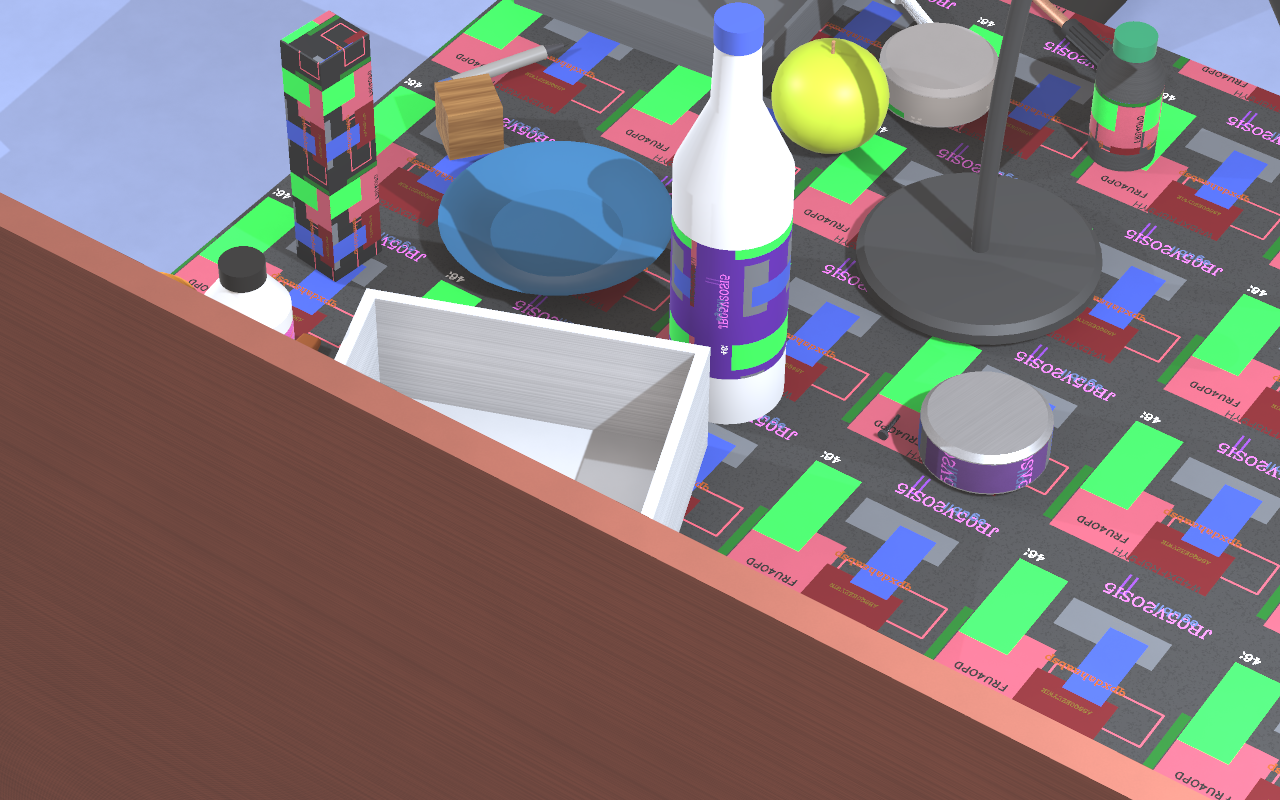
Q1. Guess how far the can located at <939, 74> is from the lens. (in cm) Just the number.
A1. 244

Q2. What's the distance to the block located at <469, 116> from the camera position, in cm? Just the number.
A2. 239

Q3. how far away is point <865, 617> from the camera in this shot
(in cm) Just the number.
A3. 211

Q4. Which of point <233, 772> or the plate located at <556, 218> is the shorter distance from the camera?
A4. point <233, 772>

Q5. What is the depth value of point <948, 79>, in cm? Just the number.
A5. 243

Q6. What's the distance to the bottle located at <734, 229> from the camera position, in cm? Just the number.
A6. 211

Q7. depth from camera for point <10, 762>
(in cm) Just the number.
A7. 211

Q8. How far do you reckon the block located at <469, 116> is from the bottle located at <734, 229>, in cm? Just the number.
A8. 35

